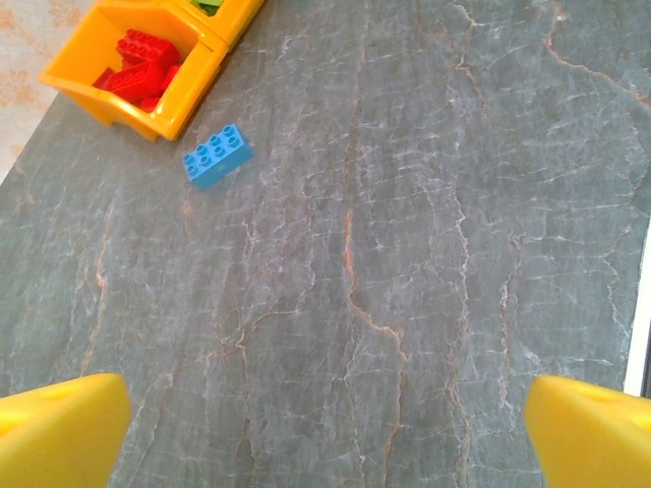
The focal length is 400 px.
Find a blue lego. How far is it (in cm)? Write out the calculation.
Location: (227, 149)
Edge pixels: (187, 177), (243, 138)
Apparent span = √((243 - 187)² + (177 - 138)²) = 68 px
Real span ≈ 6.5 cm
Depth = focal length · real span / apparent span = 400 · 6.5 / 68 = 38.2 cm
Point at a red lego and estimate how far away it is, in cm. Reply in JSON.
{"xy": [138, 46], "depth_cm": 44.2}
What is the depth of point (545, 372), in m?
0.230
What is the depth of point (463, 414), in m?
0.238
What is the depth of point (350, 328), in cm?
28.3
